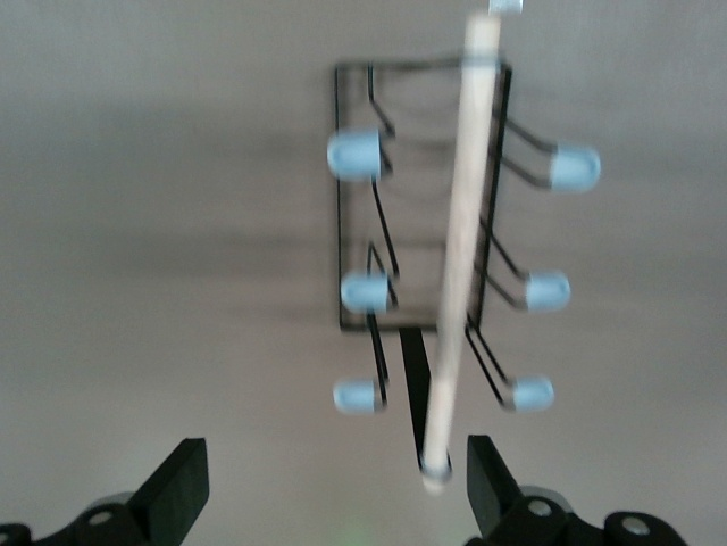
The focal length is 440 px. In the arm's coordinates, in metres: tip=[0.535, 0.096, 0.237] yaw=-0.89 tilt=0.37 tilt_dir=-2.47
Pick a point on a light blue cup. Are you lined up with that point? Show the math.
Light blue cup: pixel (354, 150)
Spot straight below the gripper: (355, 227)
Offset right in the image ≈ 0.006 m
Offset up in the image ≈ 0.090 m
Image right, in the arm's axes = (cos(yaw), sin(yaw)) = (cos(-0.89), sin(-0.89)) = (0.629, -0.777)
Image up, in the arm's axes = (-sin(yaw), cos(yaw)) = (0.777, 0.629)
Move = offset right × image right + offset up × image up = 0.006 × (0.629, -0.777) + 0.090 × (0.777, 0.629) = (0.074, 0.052) m
Goal = tip + move = (0.535, 0.096) + (0.074, 0.052) = (0.609, 0.148) m
Length of the move = √(0.074² + 0.052²) = 0.090 m
Lined up (within 0.02 m)? 0.090 ≥ 0.02, so no
